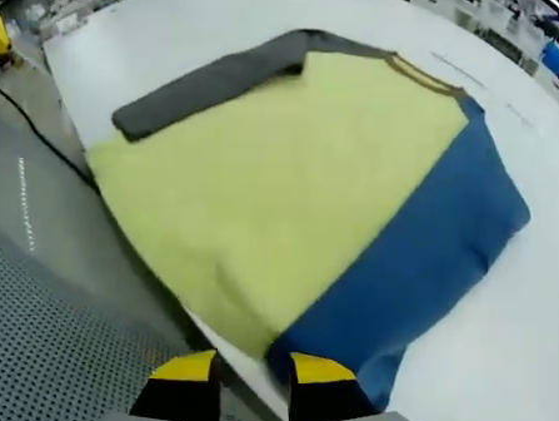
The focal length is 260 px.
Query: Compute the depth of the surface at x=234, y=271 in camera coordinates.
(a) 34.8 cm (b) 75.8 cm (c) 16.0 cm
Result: (c) 16.0 cm
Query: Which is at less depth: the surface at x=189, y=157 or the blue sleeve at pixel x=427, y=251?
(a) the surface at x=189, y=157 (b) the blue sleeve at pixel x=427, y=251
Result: (b) the blue sleeve at pixel x=427, y=251
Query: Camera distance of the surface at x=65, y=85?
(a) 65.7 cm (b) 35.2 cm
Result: (b) 35.2 cm
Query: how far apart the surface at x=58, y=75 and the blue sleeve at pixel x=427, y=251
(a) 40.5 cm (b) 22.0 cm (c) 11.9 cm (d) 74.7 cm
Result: (d) 74.7 cm
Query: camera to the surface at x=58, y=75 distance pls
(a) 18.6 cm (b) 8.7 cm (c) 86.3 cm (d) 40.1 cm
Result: (d) 40.1 cm
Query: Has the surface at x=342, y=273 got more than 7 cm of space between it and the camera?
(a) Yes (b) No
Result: (a) Yes
